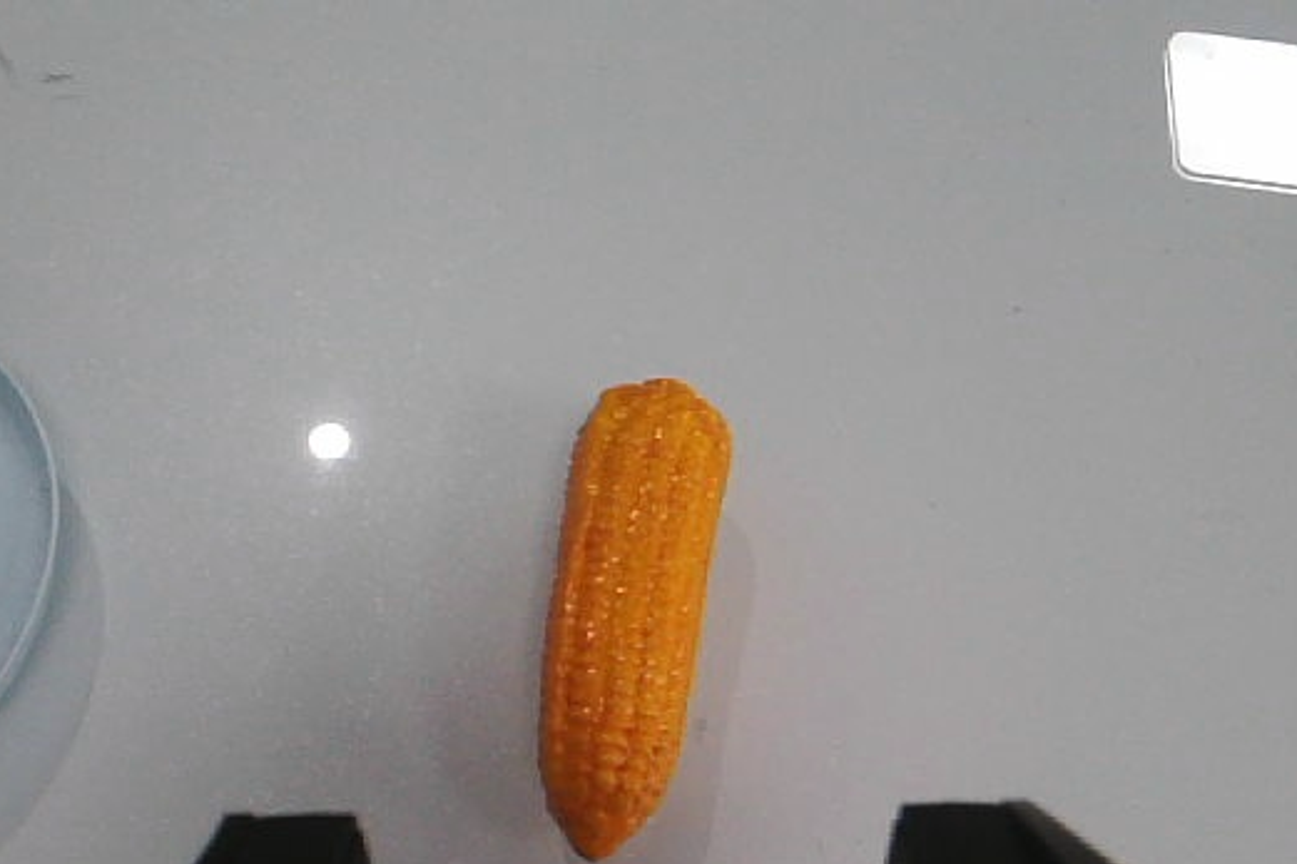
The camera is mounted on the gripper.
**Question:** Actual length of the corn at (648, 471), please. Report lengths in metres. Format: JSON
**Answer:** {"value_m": 0.136}

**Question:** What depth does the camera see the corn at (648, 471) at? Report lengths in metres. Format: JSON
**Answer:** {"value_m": 0.338}

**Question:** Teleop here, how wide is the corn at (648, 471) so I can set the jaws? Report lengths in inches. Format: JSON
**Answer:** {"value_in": 1.6}

